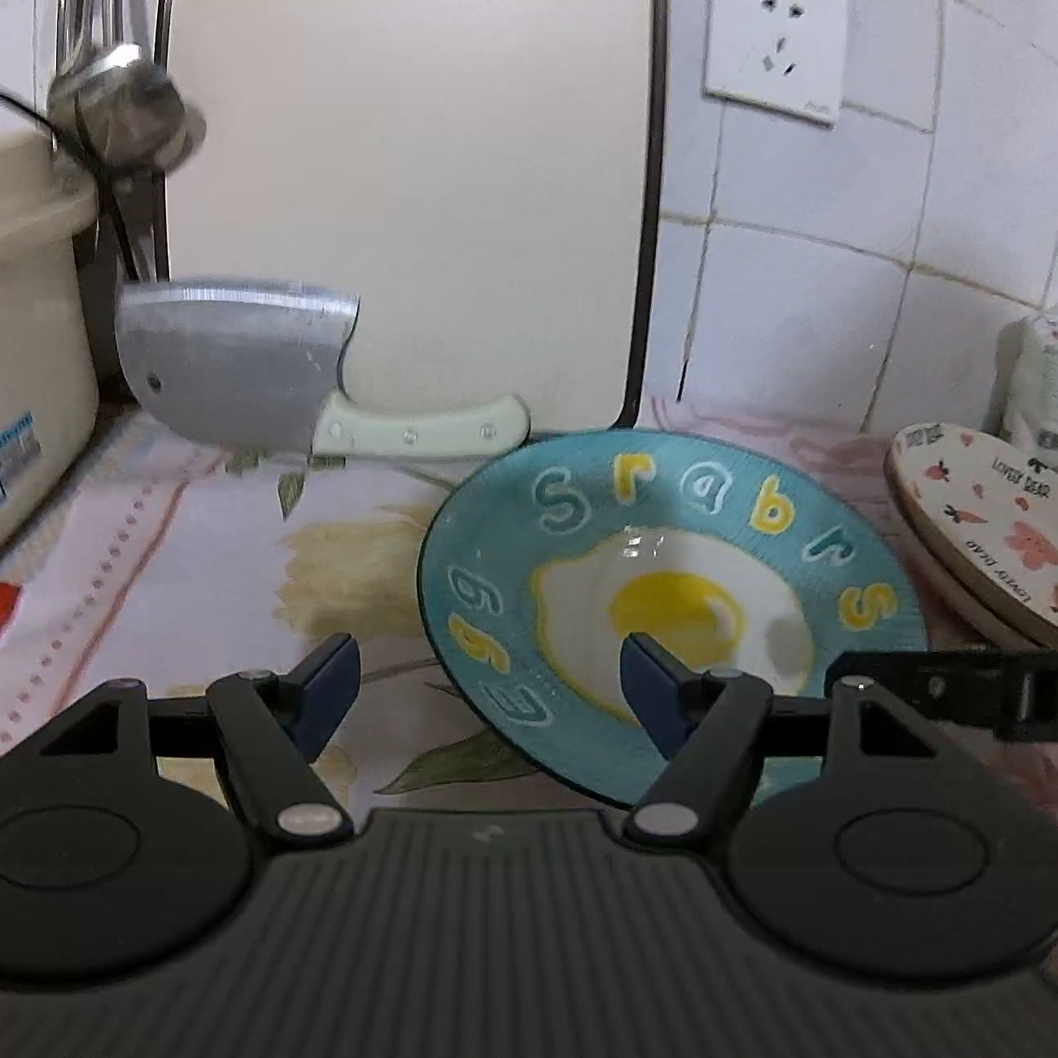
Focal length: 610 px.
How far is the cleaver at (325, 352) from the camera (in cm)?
33.2
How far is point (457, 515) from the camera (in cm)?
24.1
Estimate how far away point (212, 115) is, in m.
0.26
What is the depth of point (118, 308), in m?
0.31
